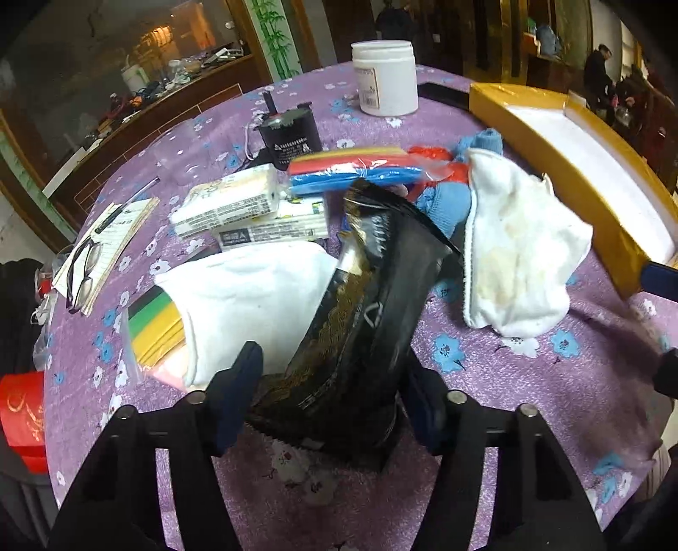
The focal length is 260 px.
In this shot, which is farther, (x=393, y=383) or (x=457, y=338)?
(x=457, y=338)

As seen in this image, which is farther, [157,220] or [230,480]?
[157,220]

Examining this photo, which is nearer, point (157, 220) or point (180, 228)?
point (180, 228)

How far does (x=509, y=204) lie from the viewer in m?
0.111

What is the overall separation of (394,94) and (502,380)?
13.04 inches

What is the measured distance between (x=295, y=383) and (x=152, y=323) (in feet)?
0.338

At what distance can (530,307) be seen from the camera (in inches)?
4.04

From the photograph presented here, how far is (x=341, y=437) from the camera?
0.282 feet

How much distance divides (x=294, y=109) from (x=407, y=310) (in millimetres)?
249

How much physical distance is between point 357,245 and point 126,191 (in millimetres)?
487

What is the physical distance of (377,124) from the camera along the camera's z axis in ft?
0.885

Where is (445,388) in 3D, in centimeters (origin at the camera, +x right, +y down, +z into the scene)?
(4.2, 3.9, 7.9)

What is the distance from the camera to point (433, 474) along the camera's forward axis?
0.093 m

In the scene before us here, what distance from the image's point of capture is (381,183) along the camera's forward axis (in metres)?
0.139

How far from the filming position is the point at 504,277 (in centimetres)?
10.8

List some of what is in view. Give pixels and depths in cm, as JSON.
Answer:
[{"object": "black foil pouch", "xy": [365, 322], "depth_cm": 9.5}, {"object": "white cloth", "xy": [254, 293], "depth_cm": 12.9}, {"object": "red-yellow-blue pack", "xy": [356, 170], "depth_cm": 13.9}, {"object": "notepad", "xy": [112, 245], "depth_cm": 26.8}, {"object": "stained white towel", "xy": [517, 259], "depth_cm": 10.4}, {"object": "black motor", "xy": [293, 136], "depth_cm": 22.8}]

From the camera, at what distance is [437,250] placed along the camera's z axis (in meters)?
0.102

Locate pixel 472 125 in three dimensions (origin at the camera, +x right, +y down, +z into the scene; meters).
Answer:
(0.189, -0.196, 0.255)
